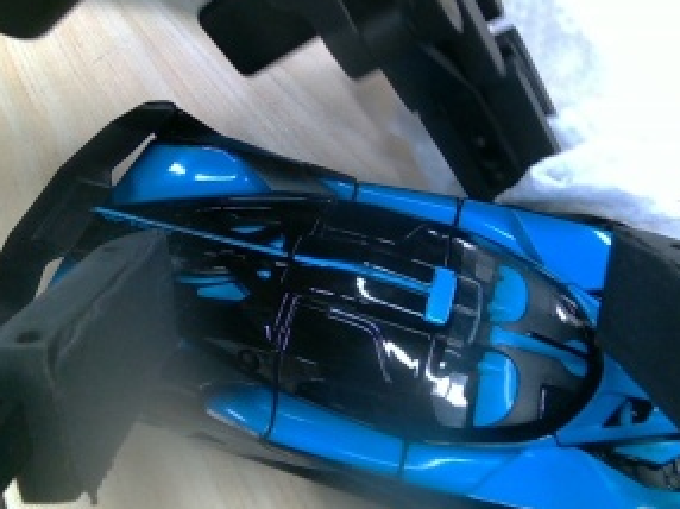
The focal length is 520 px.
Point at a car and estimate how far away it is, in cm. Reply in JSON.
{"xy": [388, 360], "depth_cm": 9.1}
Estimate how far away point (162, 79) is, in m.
0.185
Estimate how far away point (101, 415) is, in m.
0.065
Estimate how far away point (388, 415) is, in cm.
9.1
